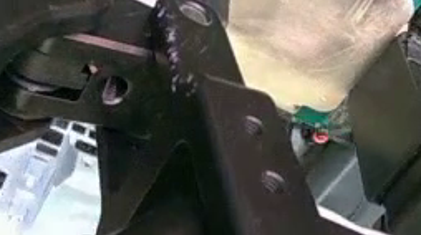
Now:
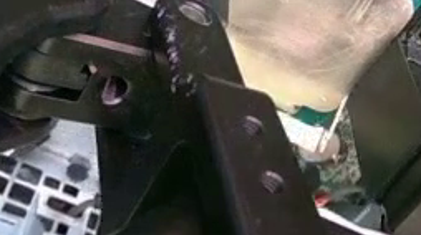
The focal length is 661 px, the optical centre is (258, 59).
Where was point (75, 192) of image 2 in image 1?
hidden
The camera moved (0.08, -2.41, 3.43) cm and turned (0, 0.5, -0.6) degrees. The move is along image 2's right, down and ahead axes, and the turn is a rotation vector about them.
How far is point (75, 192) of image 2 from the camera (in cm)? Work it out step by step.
In image 1: hidden, so can't triangulate
Depth by eye ≈ 32.8 cm
